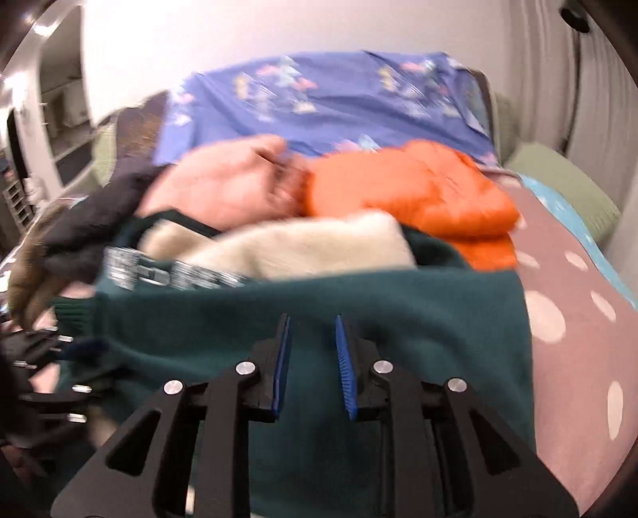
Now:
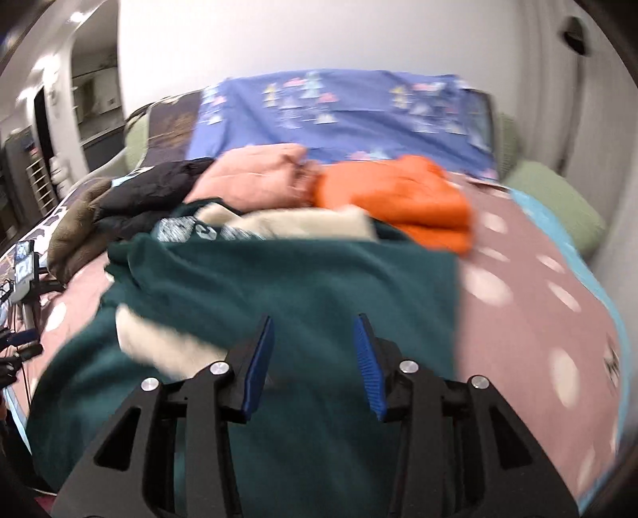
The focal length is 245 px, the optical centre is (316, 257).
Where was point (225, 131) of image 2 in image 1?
[194, 131]
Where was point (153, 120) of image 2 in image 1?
[120, 128]
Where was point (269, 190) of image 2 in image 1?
[240, 204]
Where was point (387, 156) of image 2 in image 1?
[377, 145]
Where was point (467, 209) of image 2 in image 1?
[516, 214]
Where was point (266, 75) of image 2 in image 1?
[234, 65]
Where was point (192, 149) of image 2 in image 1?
[161, 154]
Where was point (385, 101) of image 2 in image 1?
[371, 83]
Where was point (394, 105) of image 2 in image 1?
[382, 87]
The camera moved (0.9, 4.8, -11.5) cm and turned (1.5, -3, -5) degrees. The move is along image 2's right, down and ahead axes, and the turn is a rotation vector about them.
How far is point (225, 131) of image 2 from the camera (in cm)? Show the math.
In image 1: (194, 131)
Lens distortion: too large to triangulate
Depth ≈ 102.7 cm
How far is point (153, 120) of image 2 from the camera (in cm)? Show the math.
In image 1: (120, 128)
Lens distortion: too large to triangulate
Depth ≈ 107.3 cm
